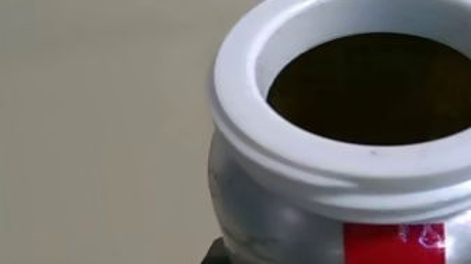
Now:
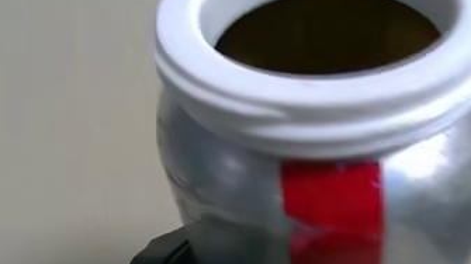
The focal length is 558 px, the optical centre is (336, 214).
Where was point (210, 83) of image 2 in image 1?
moved
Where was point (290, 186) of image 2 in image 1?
moved
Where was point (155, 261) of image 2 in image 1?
on the gripper
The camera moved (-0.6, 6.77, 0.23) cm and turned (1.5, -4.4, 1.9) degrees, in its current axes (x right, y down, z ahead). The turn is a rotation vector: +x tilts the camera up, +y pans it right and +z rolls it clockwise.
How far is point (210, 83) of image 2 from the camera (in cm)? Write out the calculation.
Same point in image 1: it moved, so can't triangulate
Depth ≈ 6.7 cm
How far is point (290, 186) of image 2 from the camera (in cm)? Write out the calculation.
Same point in image 1: it moved, so can't triangulate
Depth ≈ 7.0 cm
